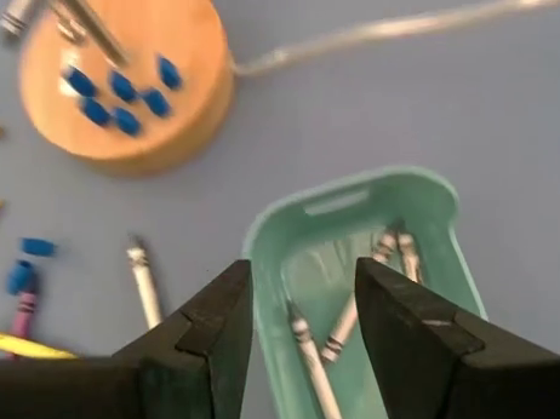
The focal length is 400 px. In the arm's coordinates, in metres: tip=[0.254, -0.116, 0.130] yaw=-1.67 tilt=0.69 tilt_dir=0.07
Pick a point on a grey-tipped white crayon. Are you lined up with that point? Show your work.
Grey-tipped white crayon: at (300, 326)
Going straight down, the gripper lands at: (313, 318)
Error right in the picture ≈ -0.008 m
Error up in the picture ≈ -0.005 m
Picture right, in the arm's axes = (cos(yaw), sin(yaw)) = (cos(-1.67), sin(-1.67)) = (-0.099, -0.995)
Picture up, in the arm's axes = (-sin(yaw), cos(yaw)) = (0.995, -0.099)
Move = error right · picture right + error up · picture up = -0.008 · (-0.099, -0.995) + (-0.005) · (0.995, -0.099) = (-0.004, 0.008) m
New position = tip + move = (0.254, -0.116) + (-0.004, 0.008) = (0.250, -0.108) m
Distance to move = √((-0.004)² + 0.008²) = 0.009 m
Lined up (within 0.02 m)? 0.009 < 0.02, so yes
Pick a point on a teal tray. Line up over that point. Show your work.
Teal tray: at (316, 230)
Going straight down, the gripper lands at: (313, 318)
Error right in the picture ≈ 0.003 m
Error up in the picture ≈ 0.050 m
Picture right, in the arm's axes = (cos(yaw), sin(yaw)) = (cos(-1.67), sin(-1.67)) = (-0.099, -0.995)
Picture up, in the arm's axes = (-sin(yaw), cos(yaw)) = (0.995, -0.099)
Move = error right · picture right + error up · picture up = 0.003 · (-0.099, -0.995) + 0.050 · (0.995, -0.099) = (0.049, -0.008) m
New position = tip + move = (0.254, -0.116) + (0.049, -0.008) = (0.303, -0.124) m
Distance to move = √(0.049² + (-0.008)²) = 0.050 m
Lined up already (within 0.02 m)? 0.050 ≥ 0.02, so no
